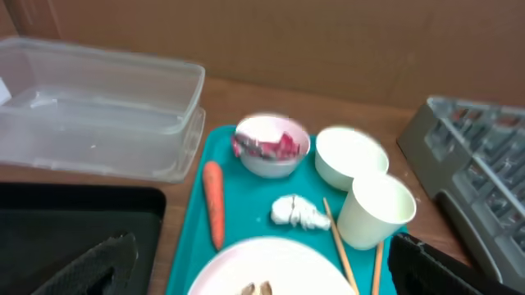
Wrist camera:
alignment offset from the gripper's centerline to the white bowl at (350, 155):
152 mm right, then 144 mm down
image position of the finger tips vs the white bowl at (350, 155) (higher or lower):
lower
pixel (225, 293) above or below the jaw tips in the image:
below
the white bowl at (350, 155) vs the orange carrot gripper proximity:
orange carrot
